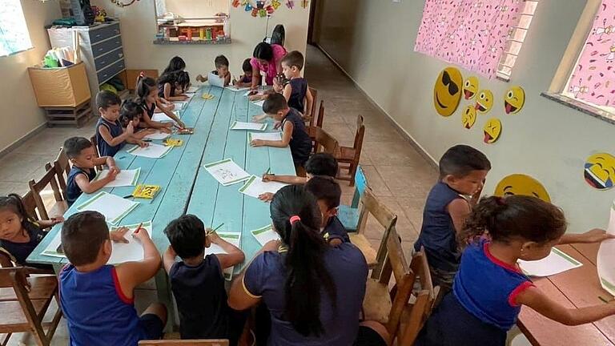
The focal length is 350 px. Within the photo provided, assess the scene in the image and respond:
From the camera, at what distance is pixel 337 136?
4.74 metres

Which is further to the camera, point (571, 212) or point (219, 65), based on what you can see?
point (219, 65)

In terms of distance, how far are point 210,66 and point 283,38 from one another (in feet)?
4.28

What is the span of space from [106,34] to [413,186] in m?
4.62

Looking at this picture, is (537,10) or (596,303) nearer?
(596,303)

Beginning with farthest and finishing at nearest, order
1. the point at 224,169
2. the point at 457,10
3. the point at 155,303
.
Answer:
the point at 457,10 > the point at 224,169 > the point at 155,303

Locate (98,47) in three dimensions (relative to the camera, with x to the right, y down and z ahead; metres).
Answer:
(-2.82, -1.69, 4.68)

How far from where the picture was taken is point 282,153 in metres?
2.46

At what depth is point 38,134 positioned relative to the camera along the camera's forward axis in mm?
4176

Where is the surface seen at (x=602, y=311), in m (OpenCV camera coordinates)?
(1.01, 0.48, 1.19)

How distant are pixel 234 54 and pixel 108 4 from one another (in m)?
1.92

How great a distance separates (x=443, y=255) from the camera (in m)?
1.83

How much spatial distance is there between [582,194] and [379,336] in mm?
1759

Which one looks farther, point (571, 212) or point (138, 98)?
point (138, 98)

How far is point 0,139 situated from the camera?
3629 mm

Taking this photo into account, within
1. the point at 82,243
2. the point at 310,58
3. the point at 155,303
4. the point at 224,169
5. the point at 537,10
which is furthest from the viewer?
the point at 310,58

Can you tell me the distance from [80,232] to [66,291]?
0.22m

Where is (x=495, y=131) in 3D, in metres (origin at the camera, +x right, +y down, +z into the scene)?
(1.67, -0.37, 3.09)

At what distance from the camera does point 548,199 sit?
2.53 metres

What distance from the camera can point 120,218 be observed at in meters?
1.67

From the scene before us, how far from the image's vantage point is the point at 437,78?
13.2 ft

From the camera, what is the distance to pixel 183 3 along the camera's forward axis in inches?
250

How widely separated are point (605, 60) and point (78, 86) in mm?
5185
